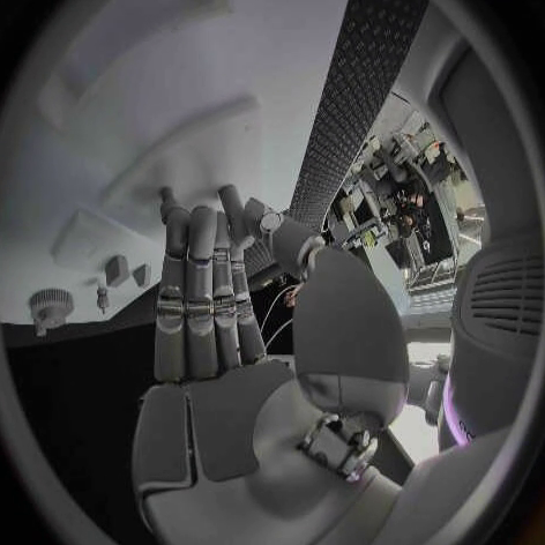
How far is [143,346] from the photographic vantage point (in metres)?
0.379

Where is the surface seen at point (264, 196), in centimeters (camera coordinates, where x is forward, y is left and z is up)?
(17.2, 0.8, 7.0)

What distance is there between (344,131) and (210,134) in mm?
142

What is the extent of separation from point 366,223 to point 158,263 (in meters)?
1.407

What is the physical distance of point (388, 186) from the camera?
1.941m

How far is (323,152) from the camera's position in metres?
0.156

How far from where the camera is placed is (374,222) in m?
1.109

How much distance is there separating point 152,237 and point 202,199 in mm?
57

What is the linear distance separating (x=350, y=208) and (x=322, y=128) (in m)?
1.407

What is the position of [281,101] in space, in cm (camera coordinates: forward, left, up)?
(7.5, -0.6, 8.7)

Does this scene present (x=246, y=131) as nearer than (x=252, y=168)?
Yes

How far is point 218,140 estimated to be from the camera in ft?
0.260

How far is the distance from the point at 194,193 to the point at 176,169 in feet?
0.094

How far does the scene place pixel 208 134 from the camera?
0.072 meters

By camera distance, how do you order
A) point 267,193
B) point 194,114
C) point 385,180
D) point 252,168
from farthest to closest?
point 385,180 > point 267,193 > point 252,168 > point 194,114

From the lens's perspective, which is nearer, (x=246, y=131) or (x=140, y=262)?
(x=246, y=131)

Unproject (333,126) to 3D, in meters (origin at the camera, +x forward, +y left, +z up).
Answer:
(0.121, -0.061, 0.115)

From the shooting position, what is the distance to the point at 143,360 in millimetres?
360

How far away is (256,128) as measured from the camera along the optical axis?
8.6 centimetres

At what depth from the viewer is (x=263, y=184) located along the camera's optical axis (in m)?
0.149

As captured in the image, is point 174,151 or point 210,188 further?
point 210,188

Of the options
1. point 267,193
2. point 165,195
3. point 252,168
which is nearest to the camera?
point 165,195
